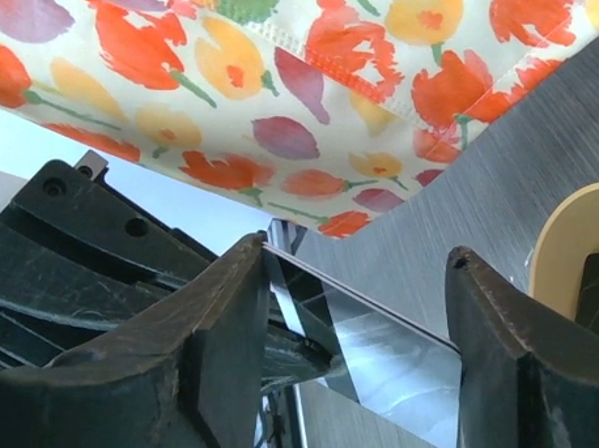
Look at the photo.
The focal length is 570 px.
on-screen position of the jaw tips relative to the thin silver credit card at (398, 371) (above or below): above
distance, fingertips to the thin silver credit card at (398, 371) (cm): 3.4
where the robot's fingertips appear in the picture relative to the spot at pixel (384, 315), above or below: above
